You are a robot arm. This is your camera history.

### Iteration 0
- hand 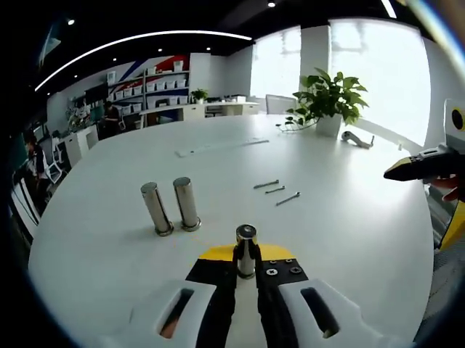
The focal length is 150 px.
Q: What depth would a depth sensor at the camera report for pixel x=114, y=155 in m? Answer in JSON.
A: {"result_m": 0.399}
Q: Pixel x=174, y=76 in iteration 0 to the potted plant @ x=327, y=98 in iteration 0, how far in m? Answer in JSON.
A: {"result_m": 5.088}
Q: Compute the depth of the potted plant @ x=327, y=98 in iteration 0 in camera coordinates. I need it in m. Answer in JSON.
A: {"result_m": 0.576}

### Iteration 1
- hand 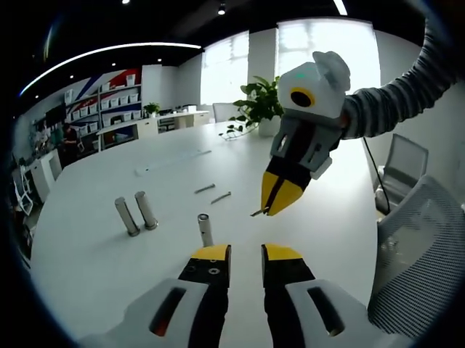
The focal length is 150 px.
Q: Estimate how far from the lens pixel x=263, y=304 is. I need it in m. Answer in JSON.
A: {"result_m": 0.127}
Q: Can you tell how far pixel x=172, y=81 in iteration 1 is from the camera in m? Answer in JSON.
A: {"result_m": 4.270}
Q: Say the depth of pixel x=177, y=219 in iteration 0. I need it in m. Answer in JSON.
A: {"result_m": 0.189}

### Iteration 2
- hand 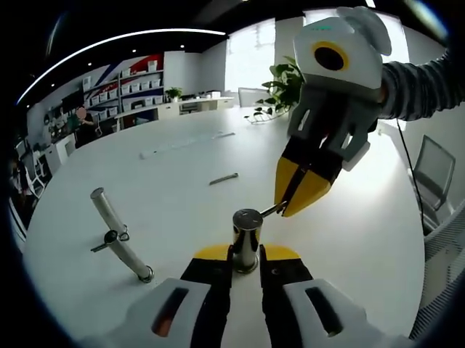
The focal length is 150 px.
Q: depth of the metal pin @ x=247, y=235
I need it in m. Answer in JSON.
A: {"result_m": 0.091}
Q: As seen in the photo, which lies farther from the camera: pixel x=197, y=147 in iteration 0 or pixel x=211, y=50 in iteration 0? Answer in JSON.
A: {"result": "pixel x=211, y=50 in iteration 0"}

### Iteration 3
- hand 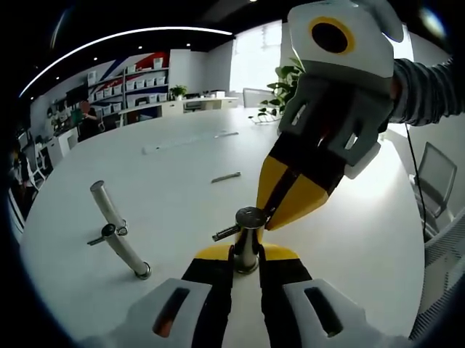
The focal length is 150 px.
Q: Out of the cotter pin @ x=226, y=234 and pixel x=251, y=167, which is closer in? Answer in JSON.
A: {"result": "cotter pin @ x=226, y=234"}
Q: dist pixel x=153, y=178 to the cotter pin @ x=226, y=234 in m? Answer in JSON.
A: {"result_m": 0.210}

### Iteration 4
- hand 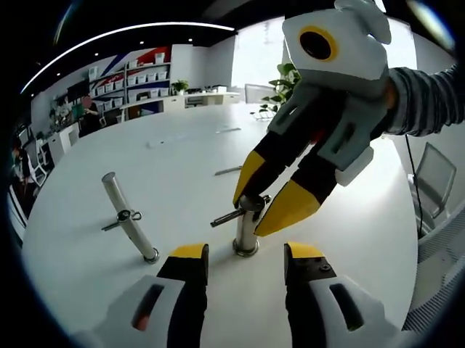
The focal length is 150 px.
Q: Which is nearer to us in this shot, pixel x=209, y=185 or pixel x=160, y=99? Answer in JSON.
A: {"result": "pixel x=209, y=185"}
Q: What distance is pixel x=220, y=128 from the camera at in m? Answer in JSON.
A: {"result_m": 0.491}
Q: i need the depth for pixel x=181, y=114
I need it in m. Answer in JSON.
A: {"result_m": 0.709}
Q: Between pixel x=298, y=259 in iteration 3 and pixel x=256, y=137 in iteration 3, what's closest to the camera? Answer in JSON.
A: {"result": "pixel x=298, y=259 in iteration 3"}
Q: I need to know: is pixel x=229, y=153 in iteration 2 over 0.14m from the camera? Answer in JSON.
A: {"result": true}
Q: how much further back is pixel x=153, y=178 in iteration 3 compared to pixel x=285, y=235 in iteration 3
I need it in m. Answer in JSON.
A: {"result_m": 0.081}
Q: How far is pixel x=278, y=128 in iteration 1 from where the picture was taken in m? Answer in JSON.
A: {"result_m": 0.824}
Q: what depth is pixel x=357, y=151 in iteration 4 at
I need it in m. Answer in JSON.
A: {"result_m": 0.073}
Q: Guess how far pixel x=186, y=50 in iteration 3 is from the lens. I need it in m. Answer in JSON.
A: {"result_m": 3.629}
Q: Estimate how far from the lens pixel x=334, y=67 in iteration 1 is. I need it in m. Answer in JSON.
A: {"result_m": 0.103}
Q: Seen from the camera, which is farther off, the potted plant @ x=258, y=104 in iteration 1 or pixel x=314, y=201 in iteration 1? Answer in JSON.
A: {"result": "potted plant @ x=258, y=104 in iteration 1"}
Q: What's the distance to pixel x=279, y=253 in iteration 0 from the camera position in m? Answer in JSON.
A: {"result_m": 0.088}
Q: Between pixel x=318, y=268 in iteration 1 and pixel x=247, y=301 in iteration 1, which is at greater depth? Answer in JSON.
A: {"result": "pixel x=318, y=268 in iteration 1"}
